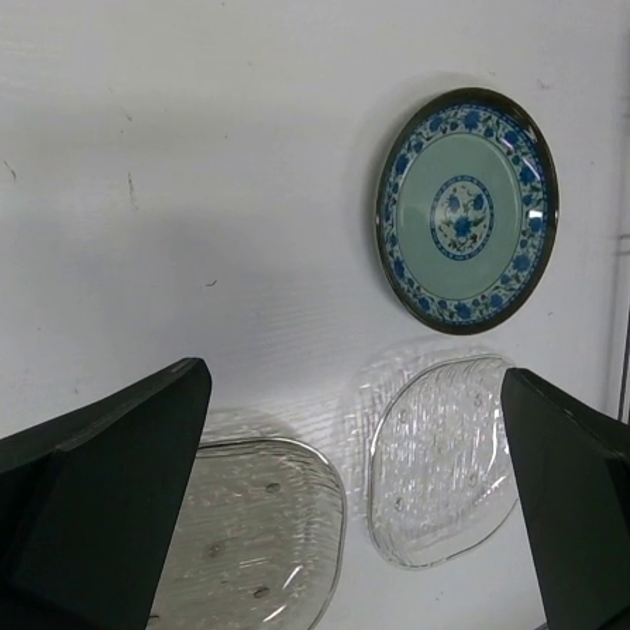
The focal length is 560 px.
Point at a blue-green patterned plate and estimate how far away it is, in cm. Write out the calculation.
Location: (467, 190)
Edges: (467, 89), (467, 333)
Apparent size = 333 - 89 = 244 px
Physical size ~ 15.0 cm
Depth = focal length * physical size / apparent size = 560 * 15.0 / 244 = 34.4 cm
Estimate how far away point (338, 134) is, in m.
0.302
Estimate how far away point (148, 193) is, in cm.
25.5
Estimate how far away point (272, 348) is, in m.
0.302
